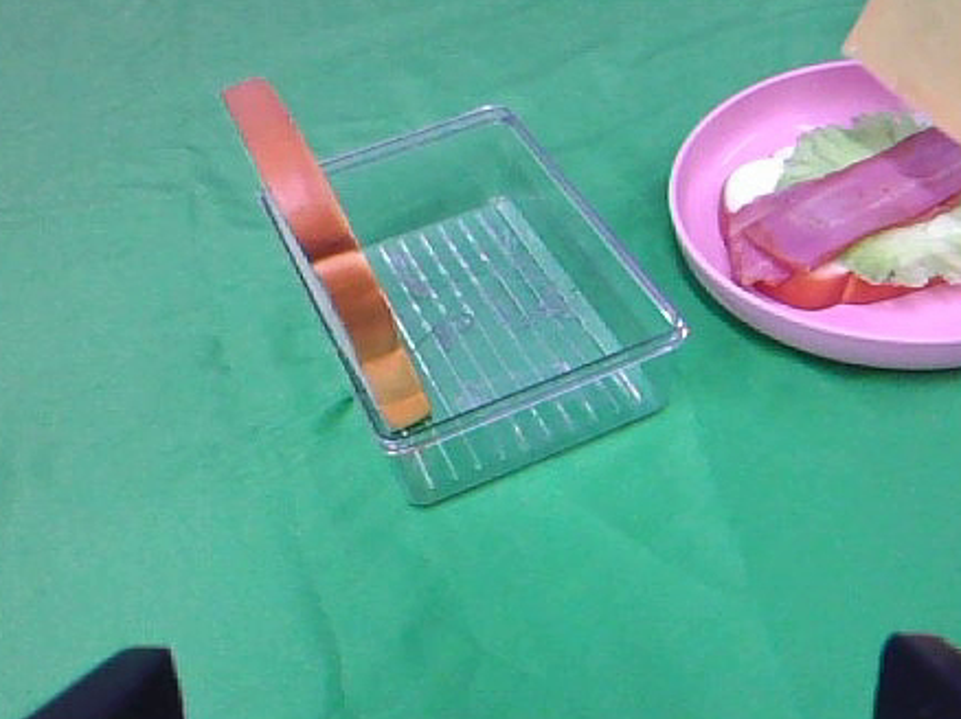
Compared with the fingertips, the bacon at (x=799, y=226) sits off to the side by 5.1 in right.
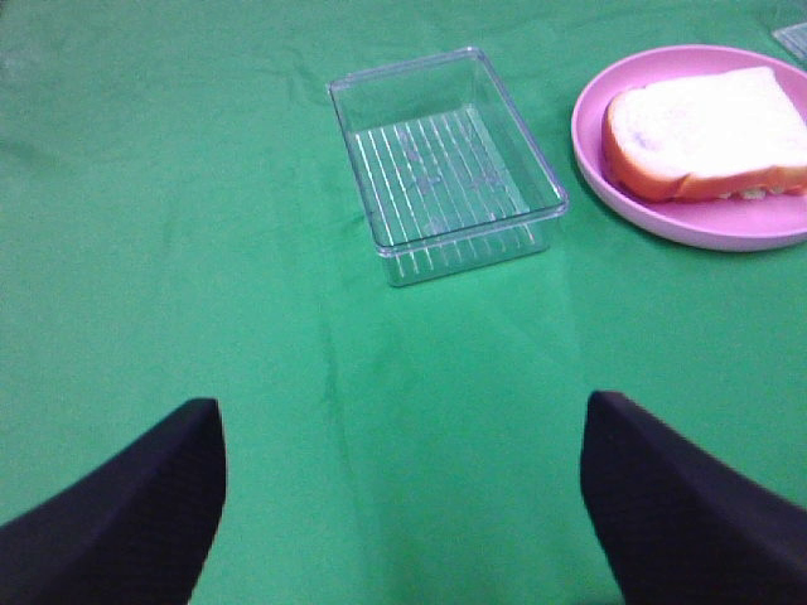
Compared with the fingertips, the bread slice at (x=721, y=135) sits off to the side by 9.3 in right.
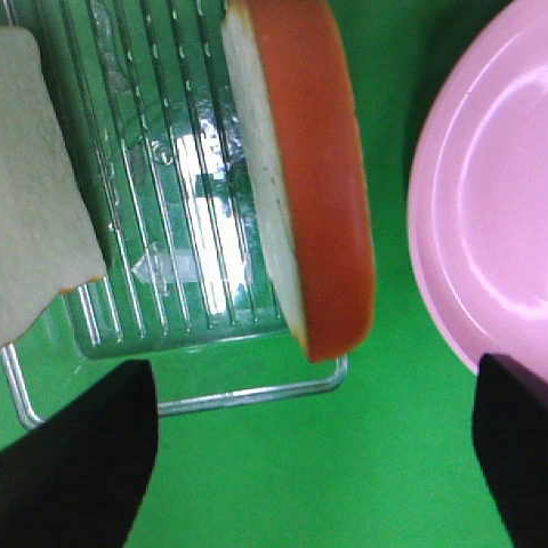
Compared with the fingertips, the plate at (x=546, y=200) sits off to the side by 4.3 in right.
